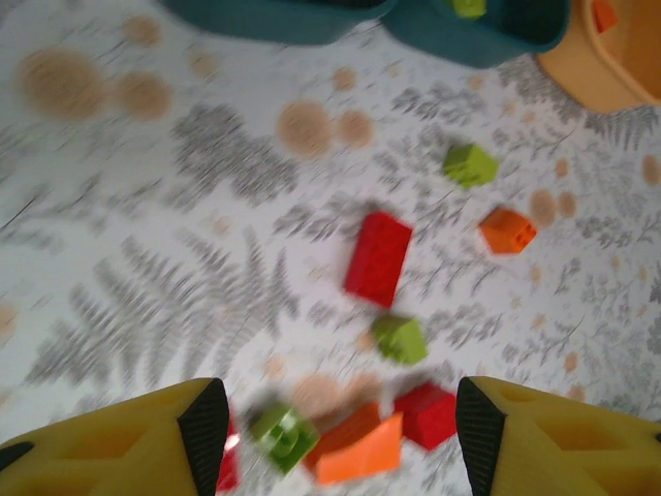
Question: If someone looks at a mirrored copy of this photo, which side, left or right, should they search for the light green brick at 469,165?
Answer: left

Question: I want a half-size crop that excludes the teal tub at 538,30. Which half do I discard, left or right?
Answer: right

